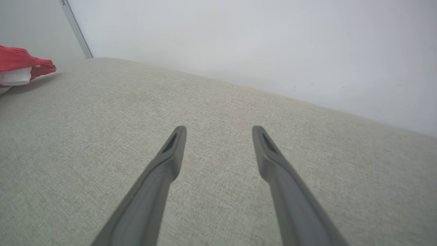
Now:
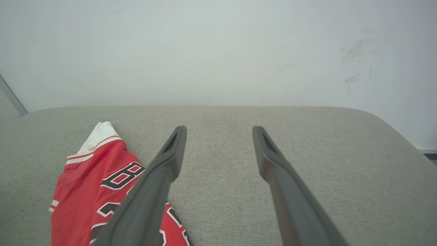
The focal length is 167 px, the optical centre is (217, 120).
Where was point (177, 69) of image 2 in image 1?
[262, 37]
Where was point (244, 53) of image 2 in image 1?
[381, 31]
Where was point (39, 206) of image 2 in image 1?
[48, 205]
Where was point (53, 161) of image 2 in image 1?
[88, 133]
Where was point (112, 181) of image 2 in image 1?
hidden
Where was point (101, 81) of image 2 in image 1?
[167, 37]
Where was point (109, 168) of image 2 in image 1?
hidden
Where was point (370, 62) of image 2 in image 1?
out of view
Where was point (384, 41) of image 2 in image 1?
out of view
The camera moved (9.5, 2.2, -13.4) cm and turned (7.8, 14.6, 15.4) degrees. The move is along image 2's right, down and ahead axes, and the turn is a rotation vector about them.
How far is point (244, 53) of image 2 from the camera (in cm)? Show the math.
Match in image 1: (381, 31)
Lens distortion: too large to triangulate
Depth: about 53.1 cm
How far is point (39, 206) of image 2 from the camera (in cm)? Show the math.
Match in image 1: (48, 205)
Lens distortion: too large to triangulate
Depth: about 23.1 cm
